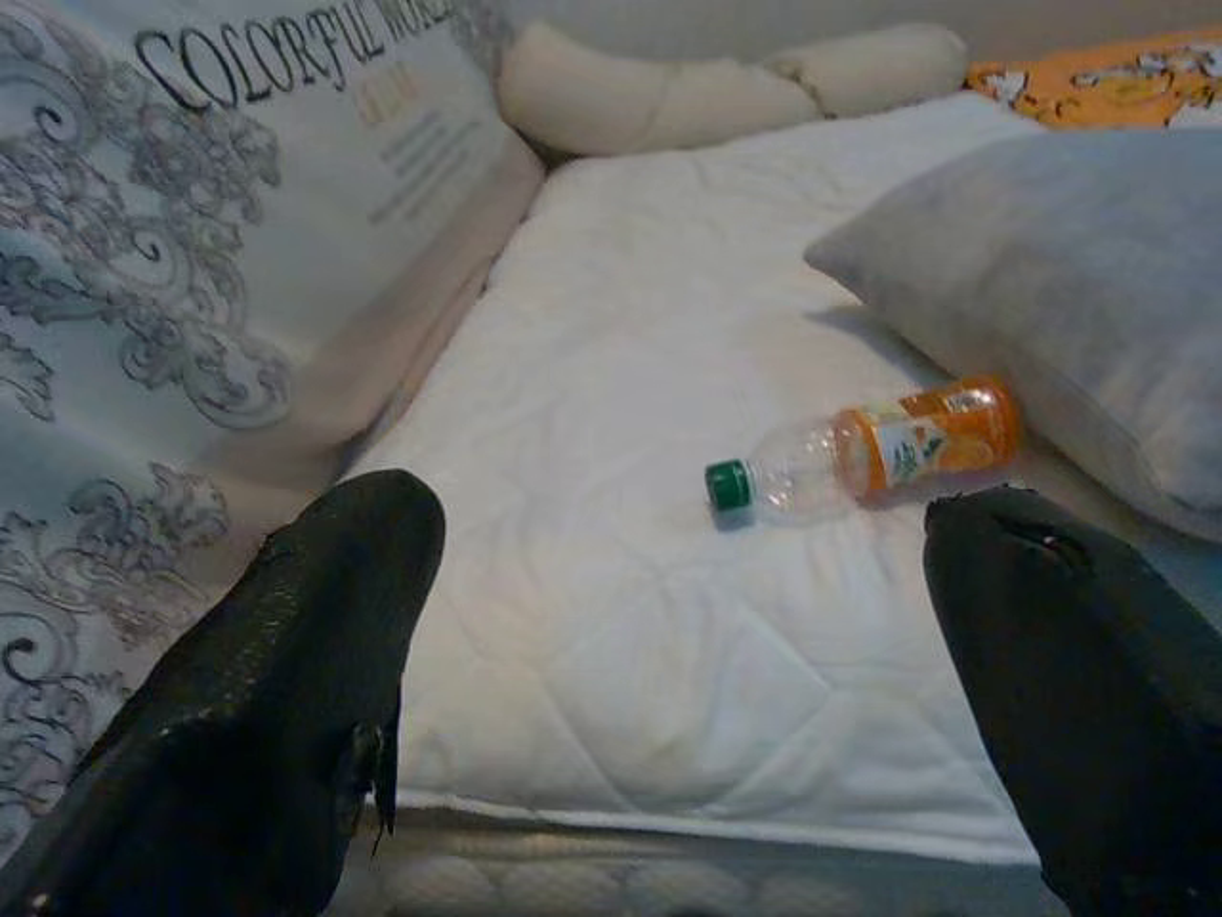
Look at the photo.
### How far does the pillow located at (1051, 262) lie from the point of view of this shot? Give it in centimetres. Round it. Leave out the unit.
41

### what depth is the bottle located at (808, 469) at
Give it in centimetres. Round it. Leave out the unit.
48

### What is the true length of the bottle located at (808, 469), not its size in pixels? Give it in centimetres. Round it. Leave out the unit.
18

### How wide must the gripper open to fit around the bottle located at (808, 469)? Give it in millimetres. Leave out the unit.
54

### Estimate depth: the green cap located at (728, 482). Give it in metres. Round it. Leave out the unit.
0.45

